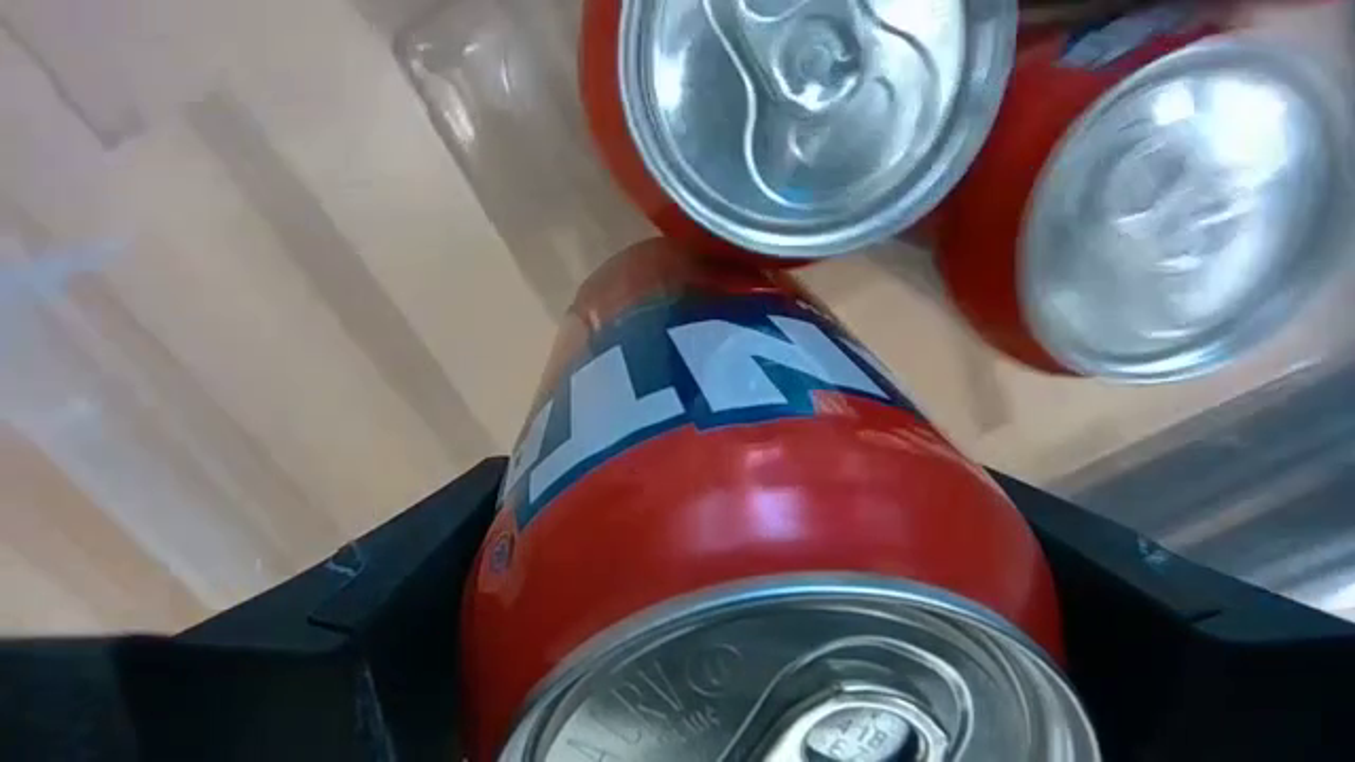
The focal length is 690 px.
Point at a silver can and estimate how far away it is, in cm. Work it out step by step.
Position in the image: (839, 667)
Opposite edges: (557, 668), (1057, 668)
Apparent size = 1057 - 557 = 500 px
Real size ≈ 4.8 cm
Depth = focal length · real size / apparent size = 690 · 4.8 / 500 = 6.6 cm
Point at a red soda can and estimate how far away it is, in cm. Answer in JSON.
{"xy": [759, 589], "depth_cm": 6.0}
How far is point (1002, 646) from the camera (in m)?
0.07
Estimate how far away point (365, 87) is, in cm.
20.3
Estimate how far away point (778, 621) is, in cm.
6.2
